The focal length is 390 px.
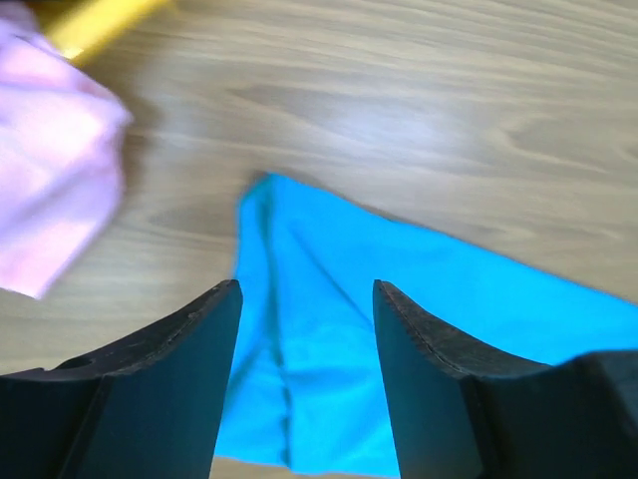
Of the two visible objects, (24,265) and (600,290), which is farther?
(600,290)

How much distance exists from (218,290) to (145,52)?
0.488 feet

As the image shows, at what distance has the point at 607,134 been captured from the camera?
29.2 cm

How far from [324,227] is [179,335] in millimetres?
171

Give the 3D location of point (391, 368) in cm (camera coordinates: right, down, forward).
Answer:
(2.1, 3.8, 11.8)

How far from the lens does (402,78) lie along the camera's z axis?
0.24 m

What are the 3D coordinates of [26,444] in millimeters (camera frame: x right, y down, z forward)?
(-36, 25, 48)

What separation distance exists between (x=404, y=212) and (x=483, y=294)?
10.1 cm

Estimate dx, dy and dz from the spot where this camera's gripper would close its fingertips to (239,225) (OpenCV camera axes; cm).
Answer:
(-4.5, -2.9, 9.3)

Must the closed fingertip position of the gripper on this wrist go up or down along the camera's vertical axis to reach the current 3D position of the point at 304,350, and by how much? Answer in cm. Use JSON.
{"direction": "down", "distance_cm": 5.9}

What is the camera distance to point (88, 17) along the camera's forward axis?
15.6cm

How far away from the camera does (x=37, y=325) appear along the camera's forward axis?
23.0cm

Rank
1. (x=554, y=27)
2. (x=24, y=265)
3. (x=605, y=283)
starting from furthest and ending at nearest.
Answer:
(x=605, y=283) > (x=554, y=27) > (x=24, y=265)

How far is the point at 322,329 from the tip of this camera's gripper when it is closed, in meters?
0.13

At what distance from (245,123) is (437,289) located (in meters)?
0.18

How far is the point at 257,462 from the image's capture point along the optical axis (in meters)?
0.29

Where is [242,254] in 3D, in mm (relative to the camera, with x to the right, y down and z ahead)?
(-50, 6, 248)

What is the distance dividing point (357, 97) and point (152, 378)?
0.21 metres

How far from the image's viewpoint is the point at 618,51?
0.27 metres

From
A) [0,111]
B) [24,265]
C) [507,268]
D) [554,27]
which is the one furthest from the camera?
[507,268]

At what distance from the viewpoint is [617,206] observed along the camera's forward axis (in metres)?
0.32

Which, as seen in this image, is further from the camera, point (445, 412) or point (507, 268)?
point (507, 268)

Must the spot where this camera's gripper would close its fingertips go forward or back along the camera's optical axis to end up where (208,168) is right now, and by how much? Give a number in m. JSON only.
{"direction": "forward", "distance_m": 0.078}

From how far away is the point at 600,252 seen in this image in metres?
0.33

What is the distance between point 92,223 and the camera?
192 mm

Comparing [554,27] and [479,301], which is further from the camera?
[479,301]

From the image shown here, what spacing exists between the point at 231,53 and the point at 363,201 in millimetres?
117
